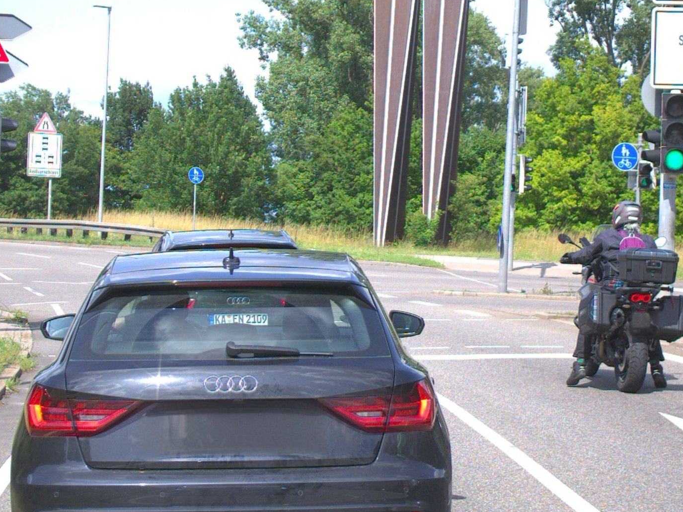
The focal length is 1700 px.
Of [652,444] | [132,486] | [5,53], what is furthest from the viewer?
[5,53]

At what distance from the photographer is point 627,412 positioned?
1377 centimetres

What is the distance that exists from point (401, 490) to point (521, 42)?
38055 millimetres

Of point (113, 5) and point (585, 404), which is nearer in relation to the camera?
point (585, 404)

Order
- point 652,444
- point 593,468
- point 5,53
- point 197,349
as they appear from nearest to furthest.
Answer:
1. point 197,349
2. point 593,468
3. point 652,444
4. point 5,53

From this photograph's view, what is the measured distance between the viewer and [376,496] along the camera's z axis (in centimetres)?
620

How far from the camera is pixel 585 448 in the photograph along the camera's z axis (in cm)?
1165

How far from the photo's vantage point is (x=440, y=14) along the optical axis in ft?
210

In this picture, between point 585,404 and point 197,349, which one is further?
point 585,404

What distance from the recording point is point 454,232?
209 ft

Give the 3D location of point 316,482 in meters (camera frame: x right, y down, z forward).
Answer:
(-0.09, 0.81, 6.12)

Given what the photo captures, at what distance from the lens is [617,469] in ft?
35.1

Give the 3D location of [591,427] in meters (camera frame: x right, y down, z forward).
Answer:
(1.89, 1.29, 12.92)

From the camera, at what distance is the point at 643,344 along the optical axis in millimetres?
15121

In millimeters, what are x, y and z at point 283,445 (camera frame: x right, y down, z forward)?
(-218, 709, 6402)

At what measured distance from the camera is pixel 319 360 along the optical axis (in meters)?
6.26

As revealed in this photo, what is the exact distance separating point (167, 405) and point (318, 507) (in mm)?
670

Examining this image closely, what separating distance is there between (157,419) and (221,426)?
252 millimetres

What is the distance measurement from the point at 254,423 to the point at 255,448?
0.09 meters

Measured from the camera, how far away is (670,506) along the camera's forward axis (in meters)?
9.49

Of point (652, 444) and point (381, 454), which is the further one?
point (652, 444)

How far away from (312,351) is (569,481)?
403cm

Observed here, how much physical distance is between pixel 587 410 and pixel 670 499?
4.42 metres
